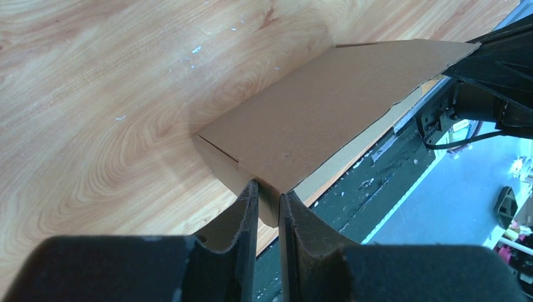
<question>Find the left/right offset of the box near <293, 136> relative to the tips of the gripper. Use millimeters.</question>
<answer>right: 15</answer>
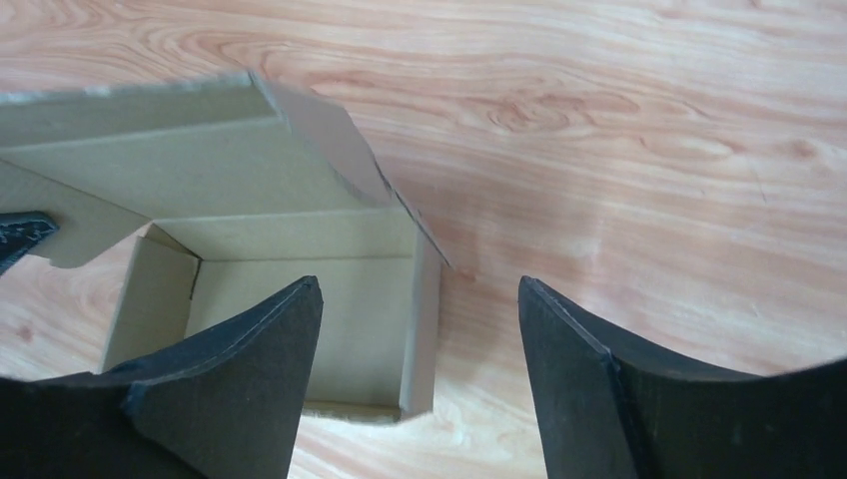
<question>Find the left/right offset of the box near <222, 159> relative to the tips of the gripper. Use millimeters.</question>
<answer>left: 72</answer>
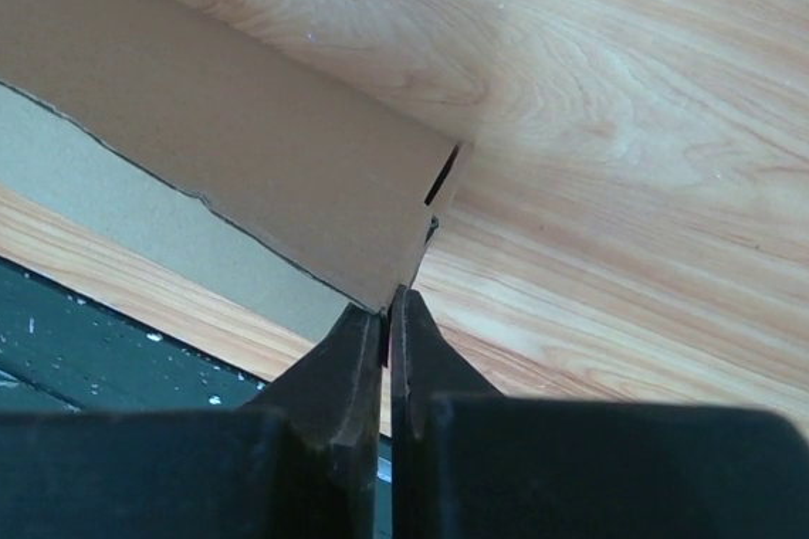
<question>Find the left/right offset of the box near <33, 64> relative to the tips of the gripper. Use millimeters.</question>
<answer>left: 85</answer>
